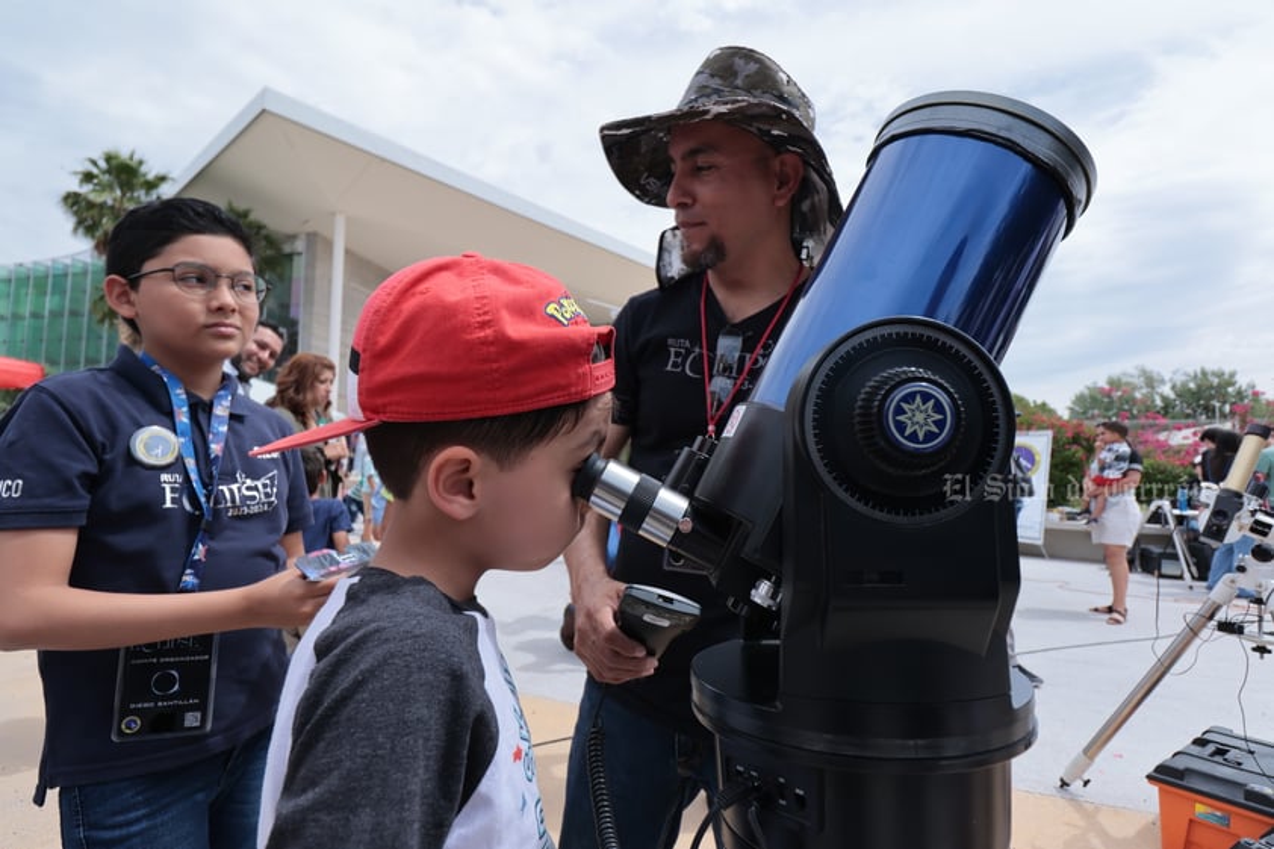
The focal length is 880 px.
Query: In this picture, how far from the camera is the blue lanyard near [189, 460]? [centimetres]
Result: 105.6
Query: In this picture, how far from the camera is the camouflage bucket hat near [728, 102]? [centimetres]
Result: 112.1
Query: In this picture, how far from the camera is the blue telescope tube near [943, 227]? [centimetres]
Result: 75.7
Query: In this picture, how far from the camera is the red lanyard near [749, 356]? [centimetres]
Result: 115.3
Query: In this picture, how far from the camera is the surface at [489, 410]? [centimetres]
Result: 74.0
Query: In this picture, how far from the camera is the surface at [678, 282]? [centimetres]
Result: 129.3
